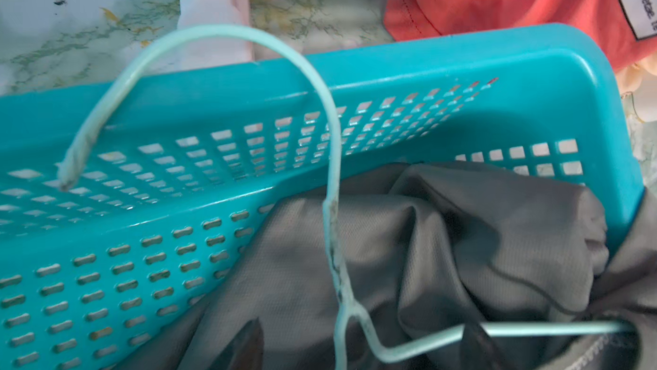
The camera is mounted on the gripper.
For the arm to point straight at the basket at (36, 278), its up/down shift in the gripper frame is 30 millimeters down.
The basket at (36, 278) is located 166 millimeters from the end effector's fingertips.
